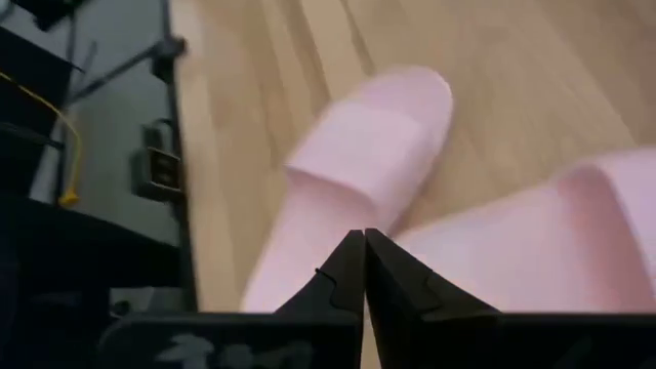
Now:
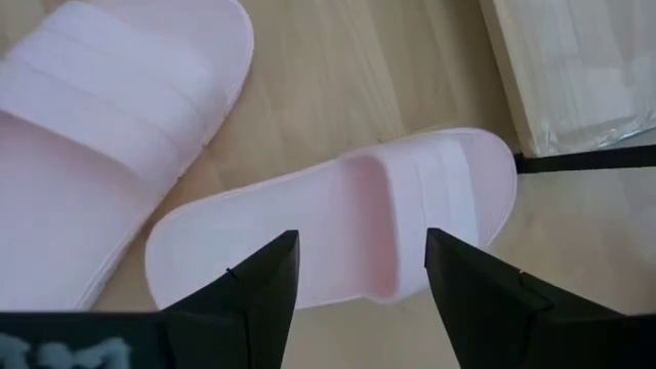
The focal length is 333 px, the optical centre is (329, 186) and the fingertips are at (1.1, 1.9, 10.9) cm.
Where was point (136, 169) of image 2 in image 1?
[372, 197]
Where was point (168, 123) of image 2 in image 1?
[391, 164]
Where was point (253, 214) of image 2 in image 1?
[467, 239]
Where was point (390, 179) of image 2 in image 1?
[615, 187]
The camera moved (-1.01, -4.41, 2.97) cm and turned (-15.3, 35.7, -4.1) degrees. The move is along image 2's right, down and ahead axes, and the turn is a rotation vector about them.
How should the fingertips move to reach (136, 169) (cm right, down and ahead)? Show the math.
Match in image 1: (372, 197)
Lens distortion: small
Corrected for the turn = (372, 197) rotated by (15.3, -35.7, 4.1) degrees = (149, 94)
Parallax in y = 94 - 169 = -75 px
Pixels from centre = 94 - 186 = -92 px
Depth = (focal length * move down - pixels from centre * move ahead) / parallax = (333 * (-4.41) - (-92) * 2.97) / (-75) = (-1468.53 - (-273.24)) / (-75) = -1195.29 / (-75) = 15.9 cm
Right of the camera = (x - centre x) * depth / focal length = (136 - 329) * 15.9 / 333 = -9.2 cm
Down from the camera = (y - centre y) * depth / focal length = (169 - 186) * 15.9 / 333 = -0.8 cm
From the fingertips = (right, down, depth) - fingertips = (-9.2, -0.8, 15.9) - (1.1, 1.9, 10.9) = (-10.3, -2.7, 5.0) cm
If I closed now, would that point be between the fingertips? no
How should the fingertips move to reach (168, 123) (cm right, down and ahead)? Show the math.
Match in image 1: (391, 164)
Lens distortion: small
Corrected for the turn = (391, 164) rotated by (15.3, -35.7, 4.1) degrees = (174, 58)
Parallax in y = 58 - 123 = -65 px
Pixels from centre = 58 - 186 = -128 px
Depth = (focal length * move down - pixels from centre * move ahead) / parallax = (333 * (-4.41) - (-128) * 2.97) / (-65) = (-1468.53 - (-380.16)) / (-65) = -1088.37 / (-65) = 16.7 cm
Right of the camera = (x - centre x) * depth / focal length = (168 - 329) * 16.7 / 333 = -8.1 cm
Down from the camera = (y - centre y) * depth / focal length = (123 - 186) * 16.7 / 333 = -3.2 cm
From the fingertips = (right, down, depth) - fingertips = (-8.1, -3.2, 16.7) - (1.1, 1.9, 10.9) = (-9.2, -5.1, 5.8) cm
If I closed now, would that point be between the fingertips? no
